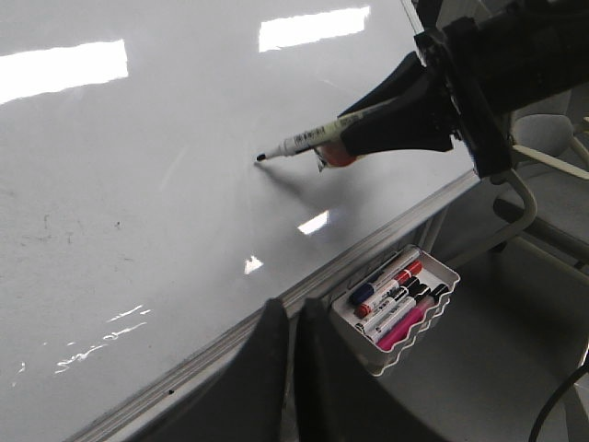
### Tell me the distance between the camera and point (420, 332). A rough figure will do. Say it as you would aloud.
fifty-eight centimetres

### Where in the image can you see a white tray?
(437, 308)

